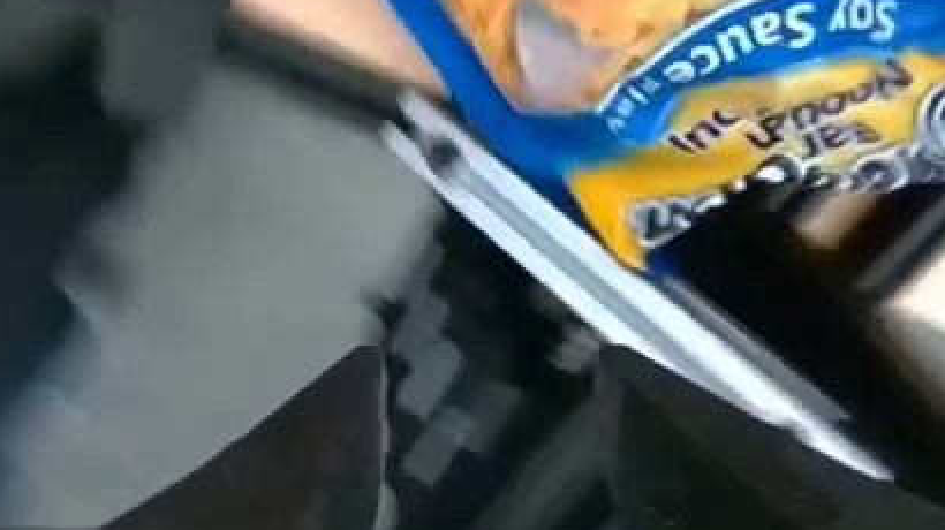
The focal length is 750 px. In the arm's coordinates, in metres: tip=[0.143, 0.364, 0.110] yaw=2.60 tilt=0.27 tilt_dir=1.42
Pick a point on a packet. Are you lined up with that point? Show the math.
Packet: at (706, 51)
Going straight down, the gripper lands at: (418, 54)
Offset right in the image: about 0.057 m
Offset up in the image: about 0.019 m
Image right, in the arm's axes = (cos(yaw), sin(yaw)) = (cos(2.60), sin(2.60)) = (-0.857, 0.516)
Image up, in the arm's axes = (-sin(yaw), cos(yaw)) = (-0.516, -0.857)
Move = offset right * image right + offset up * image up = 0.057 * (-0.857, 0.516) + 0.019 * (-0.516, -0.857) = (-0.059, 0.013) m
New position = tip + move = (0.143, 0.364) + (-0.059, 0.013) = (0.084, 0.377) m
Distance to move = sqrt((-0.059)^2 + 0.013^2) = 0.060 m
Lined up (within 0.02 m)? 0.060 >= 0.02, so no
